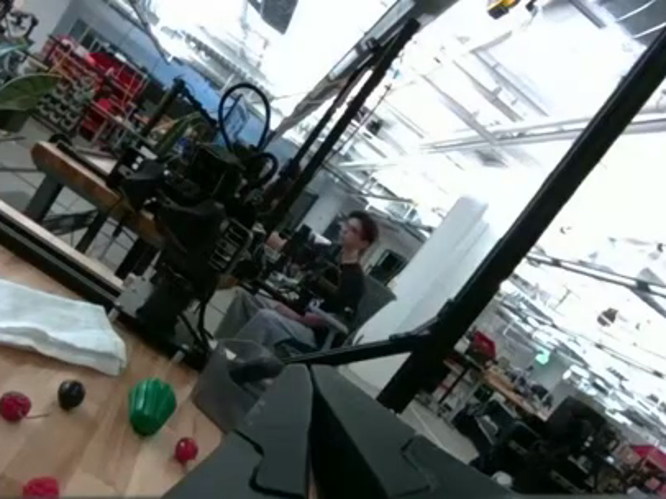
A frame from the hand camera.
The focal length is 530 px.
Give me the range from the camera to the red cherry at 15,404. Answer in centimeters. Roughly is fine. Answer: I'd say 42cm.
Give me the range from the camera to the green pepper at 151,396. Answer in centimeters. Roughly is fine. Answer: I'd say 54cm.
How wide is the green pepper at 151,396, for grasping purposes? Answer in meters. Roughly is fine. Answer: Approximately 0.05m.
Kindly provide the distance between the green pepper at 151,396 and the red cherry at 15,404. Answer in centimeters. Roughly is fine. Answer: Best guess: 14cm.
